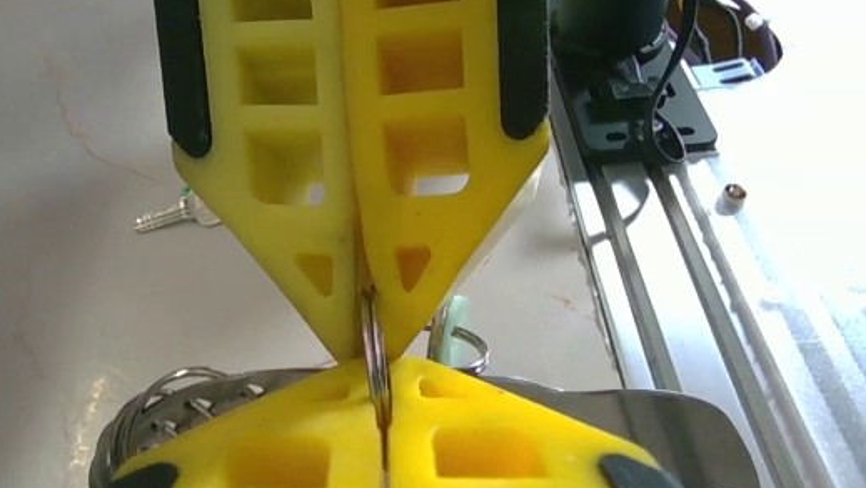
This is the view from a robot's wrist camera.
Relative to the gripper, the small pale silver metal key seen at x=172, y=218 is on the left.
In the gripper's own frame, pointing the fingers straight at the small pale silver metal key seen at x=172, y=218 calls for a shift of 11 centimeters to the left and 11 centimeters down.
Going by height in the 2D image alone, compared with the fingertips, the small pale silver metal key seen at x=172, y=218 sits higher.
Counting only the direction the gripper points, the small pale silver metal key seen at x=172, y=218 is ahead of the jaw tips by 22 centimeters.
